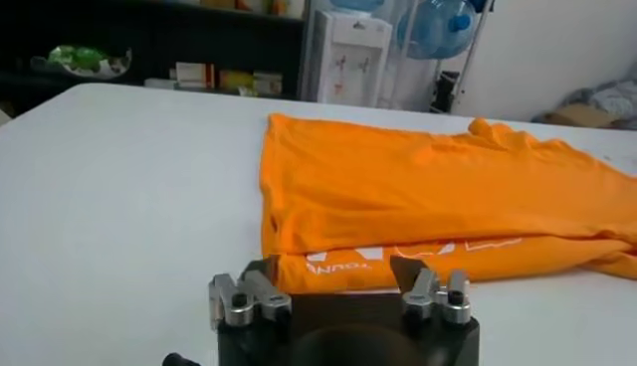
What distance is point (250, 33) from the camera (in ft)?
5.240

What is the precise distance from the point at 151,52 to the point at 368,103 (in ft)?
3.547

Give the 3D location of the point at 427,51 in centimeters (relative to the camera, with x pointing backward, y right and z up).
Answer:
(-150.6, 50.1, 63.2)

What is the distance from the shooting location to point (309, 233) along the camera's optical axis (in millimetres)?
275

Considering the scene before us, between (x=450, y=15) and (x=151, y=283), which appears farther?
(x=450, y=15)

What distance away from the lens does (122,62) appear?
5.116ft

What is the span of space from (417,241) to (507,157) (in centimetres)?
28.1

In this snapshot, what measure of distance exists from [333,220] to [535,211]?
0.758 ft

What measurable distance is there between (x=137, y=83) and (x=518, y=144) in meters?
1.597

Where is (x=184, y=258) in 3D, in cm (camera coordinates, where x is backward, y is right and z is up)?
(-23.8, -9.7, -5.1)

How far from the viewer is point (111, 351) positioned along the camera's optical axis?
0.176 m

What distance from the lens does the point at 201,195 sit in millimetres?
305

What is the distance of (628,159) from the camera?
54.6 cm

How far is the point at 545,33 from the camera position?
1.839 m

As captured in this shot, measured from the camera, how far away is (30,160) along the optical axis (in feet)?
1.041

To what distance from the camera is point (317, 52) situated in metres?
1.432

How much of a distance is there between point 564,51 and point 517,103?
1.205ft

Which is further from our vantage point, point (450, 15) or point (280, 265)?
point (450, 15)

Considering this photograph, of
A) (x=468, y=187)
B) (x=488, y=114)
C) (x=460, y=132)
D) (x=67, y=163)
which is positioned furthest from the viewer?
(x=488, y=114)

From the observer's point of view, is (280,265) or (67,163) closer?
(280,265)

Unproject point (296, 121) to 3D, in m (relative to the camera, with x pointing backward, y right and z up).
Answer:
(-0.479, -0.033, 0.097)

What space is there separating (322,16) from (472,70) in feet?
3.337

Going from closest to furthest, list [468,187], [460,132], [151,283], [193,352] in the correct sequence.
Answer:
[193,352], [151,283], [468,187], [460,132]
